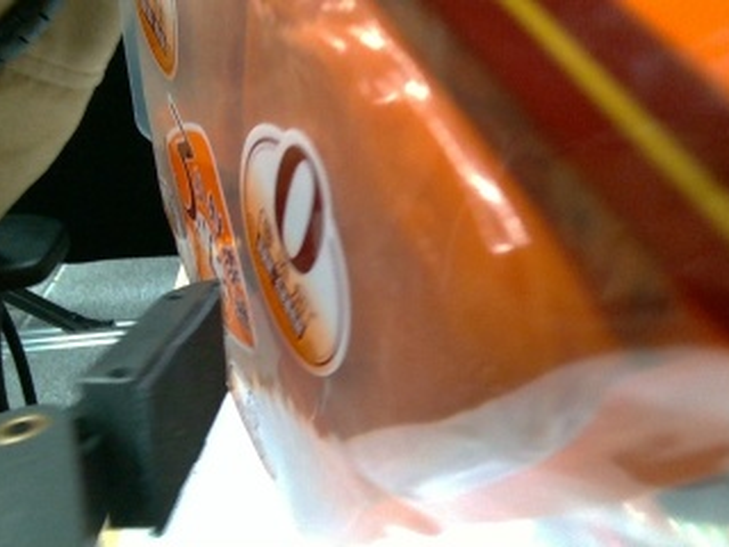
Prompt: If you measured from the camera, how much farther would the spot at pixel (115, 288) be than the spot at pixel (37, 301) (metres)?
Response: 0.24 m

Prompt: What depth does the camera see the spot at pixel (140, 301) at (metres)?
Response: 1.43 m

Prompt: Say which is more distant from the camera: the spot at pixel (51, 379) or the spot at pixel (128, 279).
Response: the spot at pixel (128, 279)

